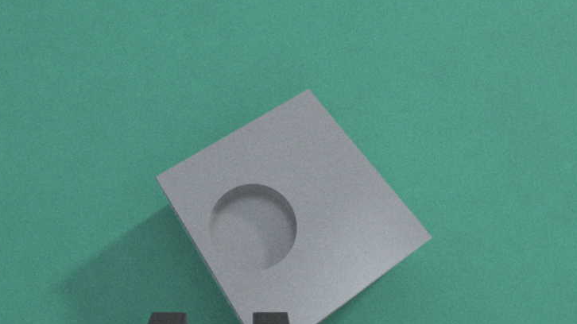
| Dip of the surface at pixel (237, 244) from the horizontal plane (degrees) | 0° |
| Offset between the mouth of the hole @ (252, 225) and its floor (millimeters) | 11 millimeters |
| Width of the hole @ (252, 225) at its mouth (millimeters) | 39 millimeters |
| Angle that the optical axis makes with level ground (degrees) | 67° |
